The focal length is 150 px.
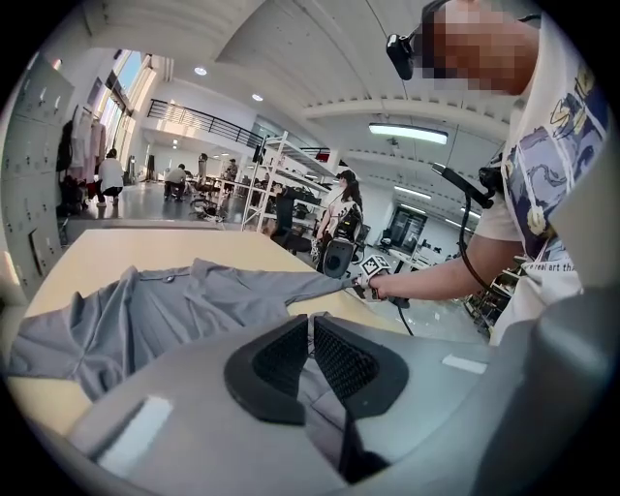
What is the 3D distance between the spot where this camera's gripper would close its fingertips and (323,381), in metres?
0.224

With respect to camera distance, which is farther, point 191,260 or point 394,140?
point 394,140

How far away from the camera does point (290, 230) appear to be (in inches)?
73.68

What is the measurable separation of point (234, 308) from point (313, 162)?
9.686 ft

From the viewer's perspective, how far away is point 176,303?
25.2 cm

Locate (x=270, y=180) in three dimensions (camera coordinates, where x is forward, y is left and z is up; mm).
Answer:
(2104, 562, 1009)

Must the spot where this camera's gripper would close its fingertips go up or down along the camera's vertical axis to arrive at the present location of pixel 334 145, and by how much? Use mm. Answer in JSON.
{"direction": "up", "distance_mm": 2693}

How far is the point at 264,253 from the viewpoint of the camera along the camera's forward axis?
2.325ft

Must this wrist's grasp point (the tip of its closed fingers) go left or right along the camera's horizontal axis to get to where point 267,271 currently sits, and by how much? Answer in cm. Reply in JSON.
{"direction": "left", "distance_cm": 16.0}

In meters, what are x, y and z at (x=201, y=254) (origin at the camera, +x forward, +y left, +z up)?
(0.502, 0.413, -0.032)

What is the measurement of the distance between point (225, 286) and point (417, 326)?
98.46 inches

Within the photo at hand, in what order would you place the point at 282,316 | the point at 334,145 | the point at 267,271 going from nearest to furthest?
the point at 282,316, the point at 267,271, the point at 334,145

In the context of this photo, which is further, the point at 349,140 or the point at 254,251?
the point at 349,140

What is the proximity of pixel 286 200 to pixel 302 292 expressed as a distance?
1.649 m

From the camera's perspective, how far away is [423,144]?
78.55 inches

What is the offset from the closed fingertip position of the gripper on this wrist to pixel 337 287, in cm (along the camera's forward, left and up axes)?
(48.7, -11.9, -12.0)

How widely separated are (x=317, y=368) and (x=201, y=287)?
34.6 cm

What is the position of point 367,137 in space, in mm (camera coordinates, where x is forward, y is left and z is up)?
(2651, -1327, 2410)

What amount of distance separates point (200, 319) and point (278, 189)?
2222 mm

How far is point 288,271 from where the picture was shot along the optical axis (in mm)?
608

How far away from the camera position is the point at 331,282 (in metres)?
0.630

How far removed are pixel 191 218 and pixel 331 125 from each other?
3.359 m

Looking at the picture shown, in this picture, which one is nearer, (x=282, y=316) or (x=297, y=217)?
(x=282, y=316)

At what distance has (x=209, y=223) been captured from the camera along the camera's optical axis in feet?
7.211

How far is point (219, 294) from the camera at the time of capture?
33.5 centimetres

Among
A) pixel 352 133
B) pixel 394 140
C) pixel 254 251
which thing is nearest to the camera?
pixel 254 251

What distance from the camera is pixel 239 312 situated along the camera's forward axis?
30.0cm
